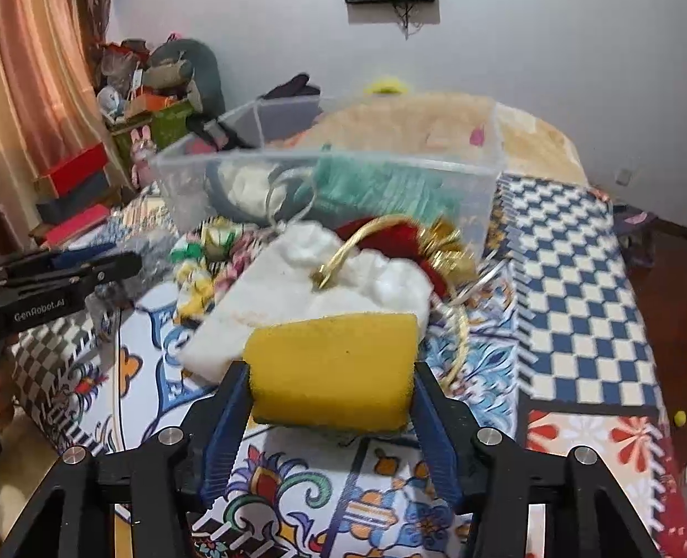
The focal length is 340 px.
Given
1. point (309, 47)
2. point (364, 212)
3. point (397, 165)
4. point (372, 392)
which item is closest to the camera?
point (372, 392)

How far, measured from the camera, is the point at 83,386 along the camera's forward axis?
0.167 meters

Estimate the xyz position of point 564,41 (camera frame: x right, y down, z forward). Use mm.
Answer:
(1001, -1056, 1002)

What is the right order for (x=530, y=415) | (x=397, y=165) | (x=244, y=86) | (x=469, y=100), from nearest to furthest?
(x=530, y=415) < (x=397, y=165) < (x=469, y=100) < (x=244, y=86)

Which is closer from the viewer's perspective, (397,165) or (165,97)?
(397,165)

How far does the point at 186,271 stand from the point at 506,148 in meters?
0.743

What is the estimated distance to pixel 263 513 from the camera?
0.113 m

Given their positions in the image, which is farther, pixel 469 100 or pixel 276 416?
pixel 469 100

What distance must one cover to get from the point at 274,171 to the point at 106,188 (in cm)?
118.7

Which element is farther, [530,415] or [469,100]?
[469,100]

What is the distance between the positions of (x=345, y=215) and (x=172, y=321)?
0.436 ft

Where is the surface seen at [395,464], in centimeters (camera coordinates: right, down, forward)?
(2.2, 7.7, 12.6)

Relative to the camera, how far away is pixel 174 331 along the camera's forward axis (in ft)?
0.648

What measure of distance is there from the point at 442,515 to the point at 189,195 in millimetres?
267

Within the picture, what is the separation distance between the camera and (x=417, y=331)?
120 mm

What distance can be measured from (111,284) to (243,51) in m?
1.765

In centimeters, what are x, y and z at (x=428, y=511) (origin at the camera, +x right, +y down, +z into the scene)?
(3.5, 9.1, 10.9)

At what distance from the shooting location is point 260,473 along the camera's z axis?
0.418ft

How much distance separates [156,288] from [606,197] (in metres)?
0.439

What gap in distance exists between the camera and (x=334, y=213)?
8.56 inches

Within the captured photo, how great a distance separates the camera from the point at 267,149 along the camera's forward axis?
36.9 centimetres

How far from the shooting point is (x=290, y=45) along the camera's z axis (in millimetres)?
1398

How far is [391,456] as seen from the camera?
129 mm
